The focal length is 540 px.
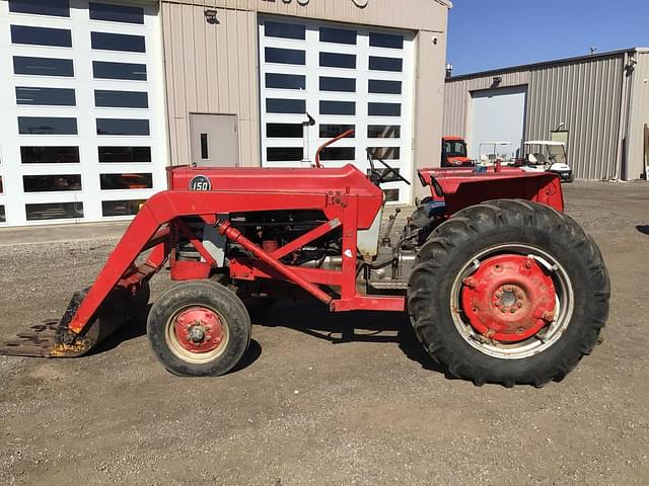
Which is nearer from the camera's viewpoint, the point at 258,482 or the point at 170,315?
the point at 258,482

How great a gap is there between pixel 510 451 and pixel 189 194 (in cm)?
247

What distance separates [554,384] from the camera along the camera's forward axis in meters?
3.39

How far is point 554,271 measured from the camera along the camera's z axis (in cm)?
325

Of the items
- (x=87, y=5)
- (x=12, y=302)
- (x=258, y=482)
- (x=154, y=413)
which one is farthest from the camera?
(x=87, y=5)

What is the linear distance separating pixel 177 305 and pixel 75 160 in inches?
285

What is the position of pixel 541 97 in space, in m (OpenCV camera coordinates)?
(10.01, -6.73, 24.75)

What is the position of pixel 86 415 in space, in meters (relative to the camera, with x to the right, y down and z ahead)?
(-1.38, 1.00, 3.11)

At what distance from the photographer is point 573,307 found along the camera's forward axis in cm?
320

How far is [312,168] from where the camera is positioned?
13.0ft

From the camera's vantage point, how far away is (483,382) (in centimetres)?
330

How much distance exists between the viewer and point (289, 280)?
3789mm

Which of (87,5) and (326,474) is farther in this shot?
(87,5)

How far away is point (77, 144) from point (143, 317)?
5965 millimetres

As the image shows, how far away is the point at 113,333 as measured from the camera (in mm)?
4309

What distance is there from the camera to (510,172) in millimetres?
3908

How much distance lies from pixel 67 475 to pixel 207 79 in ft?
27.7

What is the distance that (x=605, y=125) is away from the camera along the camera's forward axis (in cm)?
2205

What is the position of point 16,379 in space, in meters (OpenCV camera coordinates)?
(-2.07, 0.92, 3.59)

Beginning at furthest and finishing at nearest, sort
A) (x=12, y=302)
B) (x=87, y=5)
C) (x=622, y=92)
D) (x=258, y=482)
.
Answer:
(x=622, y=92) > (x=87, y=5) > (x=12, y=302) > (x=258, y=482)

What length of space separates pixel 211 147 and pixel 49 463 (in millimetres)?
8140

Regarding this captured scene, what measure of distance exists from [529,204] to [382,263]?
110 cm
